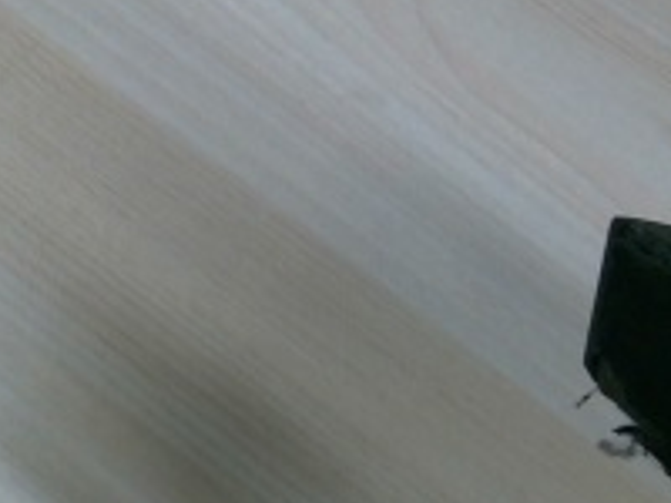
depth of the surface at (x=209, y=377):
15 cm
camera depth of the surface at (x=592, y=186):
17 cm
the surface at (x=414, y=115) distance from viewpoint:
17 cm
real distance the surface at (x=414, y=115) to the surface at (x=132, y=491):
10 cm
